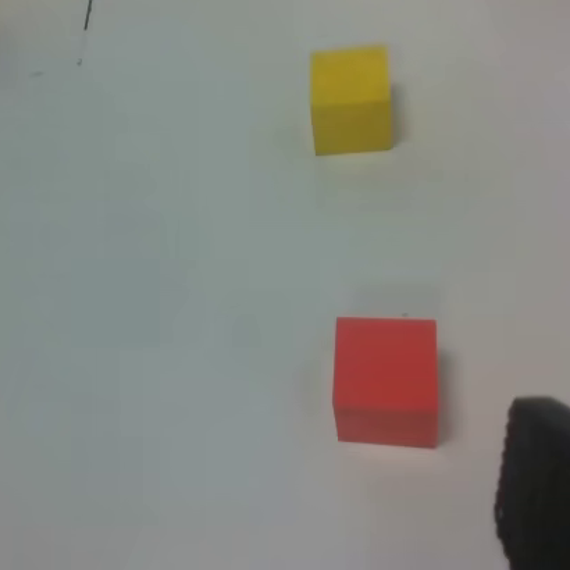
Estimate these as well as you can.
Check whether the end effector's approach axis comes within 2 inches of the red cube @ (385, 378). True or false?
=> False
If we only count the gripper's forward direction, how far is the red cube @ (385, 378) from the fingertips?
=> To be level with the red cube @ (385, 378), the gripper must still advance 6.6 inches.
